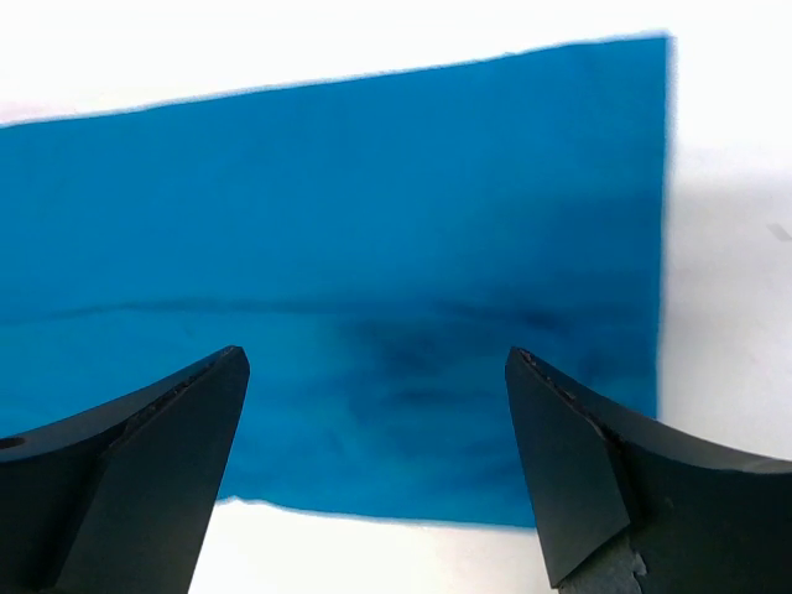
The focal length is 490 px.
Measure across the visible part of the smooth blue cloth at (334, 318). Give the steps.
Real span ≈ 21.1 cm
Edges: (334, 83), (334, 512)
Apparent span = 512 - 83 = 429 px
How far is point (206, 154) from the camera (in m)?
0.215
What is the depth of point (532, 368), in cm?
12.5
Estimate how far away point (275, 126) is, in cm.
20.3
